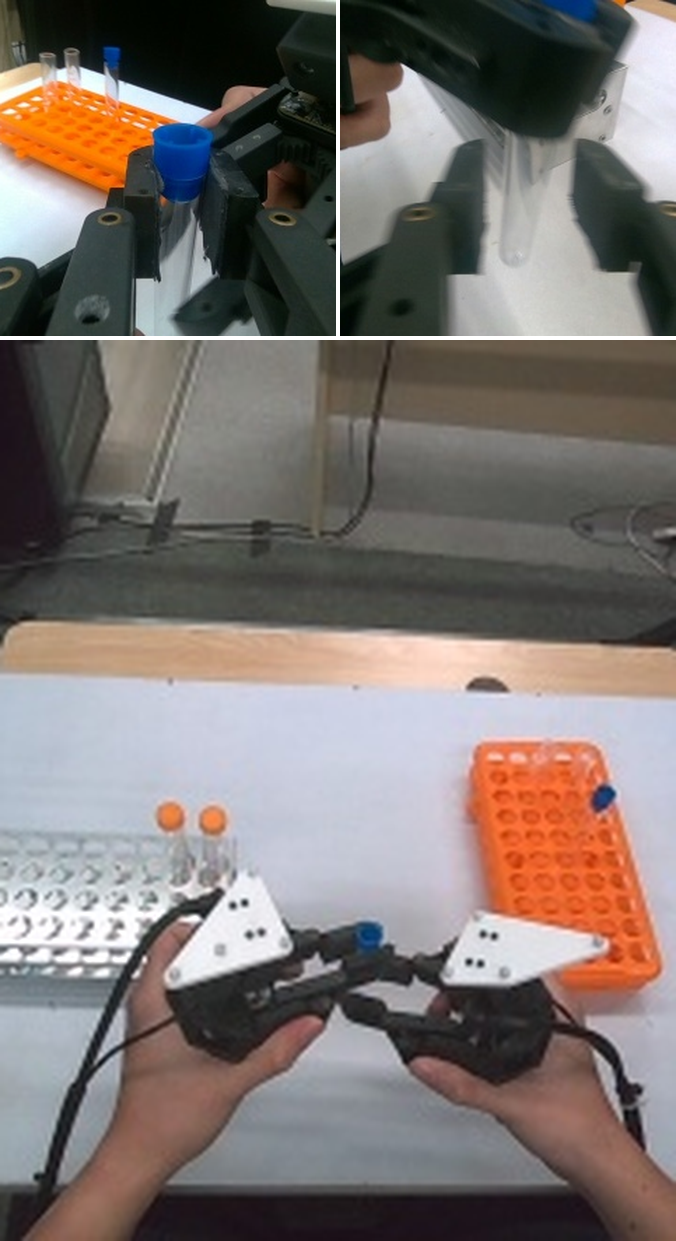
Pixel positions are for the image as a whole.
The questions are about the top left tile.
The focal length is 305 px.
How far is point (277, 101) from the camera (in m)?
0.16
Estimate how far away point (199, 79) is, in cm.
112.2
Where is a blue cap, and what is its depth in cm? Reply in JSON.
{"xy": [182, 157], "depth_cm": 9.3}
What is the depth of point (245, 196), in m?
0.08
